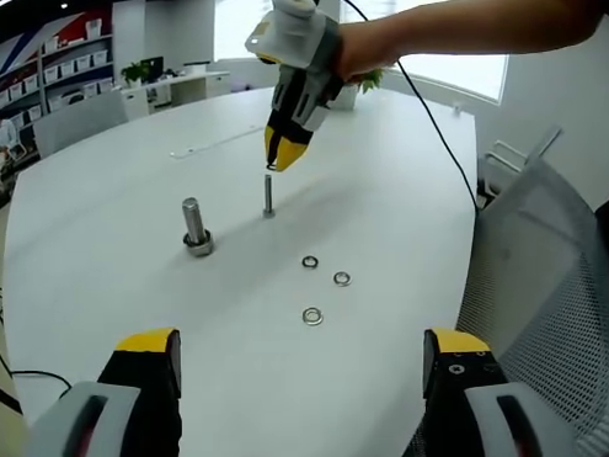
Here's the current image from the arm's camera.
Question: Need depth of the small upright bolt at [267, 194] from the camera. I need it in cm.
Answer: 33.1 centimeters

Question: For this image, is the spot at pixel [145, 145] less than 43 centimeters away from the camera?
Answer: No

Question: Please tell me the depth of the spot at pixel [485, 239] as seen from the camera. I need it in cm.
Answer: 34.7 centimeters

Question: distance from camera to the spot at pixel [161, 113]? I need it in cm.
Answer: 88.7 centimeters

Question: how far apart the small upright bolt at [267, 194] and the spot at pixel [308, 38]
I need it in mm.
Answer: 197 millimeters

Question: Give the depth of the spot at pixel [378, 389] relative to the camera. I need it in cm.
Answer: 17.6 centimeters

